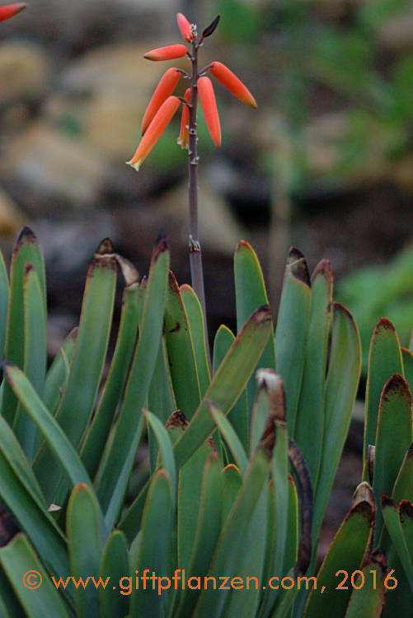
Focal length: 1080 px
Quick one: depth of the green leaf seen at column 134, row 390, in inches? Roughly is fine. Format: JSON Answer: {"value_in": 24}
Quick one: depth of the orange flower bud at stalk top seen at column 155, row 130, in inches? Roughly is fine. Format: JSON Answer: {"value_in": 26}
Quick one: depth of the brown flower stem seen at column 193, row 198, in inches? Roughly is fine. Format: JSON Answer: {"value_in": 25}
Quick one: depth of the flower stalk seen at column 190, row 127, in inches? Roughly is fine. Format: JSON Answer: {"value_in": 25}
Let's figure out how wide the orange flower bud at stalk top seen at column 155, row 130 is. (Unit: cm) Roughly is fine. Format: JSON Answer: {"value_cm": 1}
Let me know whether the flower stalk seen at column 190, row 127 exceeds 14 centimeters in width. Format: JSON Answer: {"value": false}
